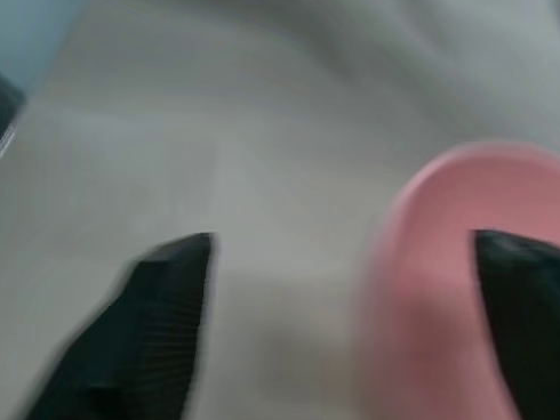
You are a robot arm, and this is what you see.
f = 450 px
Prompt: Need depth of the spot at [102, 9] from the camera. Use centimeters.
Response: 20.4 cm

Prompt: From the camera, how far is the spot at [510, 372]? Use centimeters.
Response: 7.9 cm

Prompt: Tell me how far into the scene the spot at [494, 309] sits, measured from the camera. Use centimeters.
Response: 8.6 cm

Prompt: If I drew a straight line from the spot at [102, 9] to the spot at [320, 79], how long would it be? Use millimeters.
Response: 104 mm

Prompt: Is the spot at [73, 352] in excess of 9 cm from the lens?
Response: No

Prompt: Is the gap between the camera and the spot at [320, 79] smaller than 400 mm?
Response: Yes

